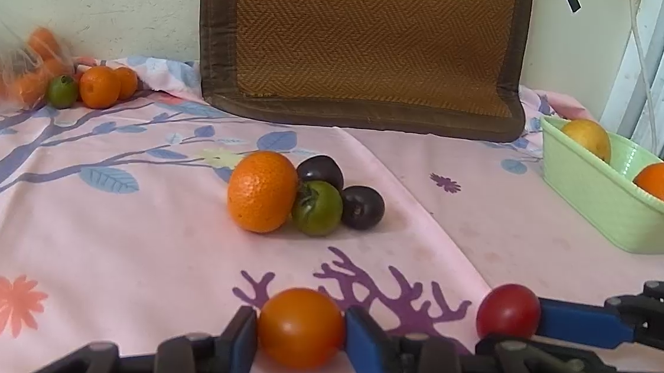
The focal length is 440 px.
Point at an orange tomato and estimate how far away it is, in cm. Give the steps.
Position in the image: (301, 326)
Opposite edges: (301, 288), (301, 370)
Size in pixels = 370 - 288 = 82 px
Physical size ≈ 2.9 cm
Distance = focal length × physical size / size in pixels = 440 × 2.9 / 82 = 15.6 cm
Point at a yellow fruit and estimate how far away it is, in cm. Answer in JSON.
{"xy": [588, 139], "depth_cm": 33.0}
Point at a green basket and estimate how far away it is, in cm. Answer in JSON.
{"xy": [616, 216], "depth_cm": 28.1}
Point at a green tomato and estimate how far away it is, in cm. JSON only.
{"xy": [316, 207], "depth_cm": 22.0}
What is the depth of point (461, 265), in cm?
22.4
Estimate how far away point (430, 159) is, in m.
0.353
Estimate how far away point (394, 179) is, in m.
0.290
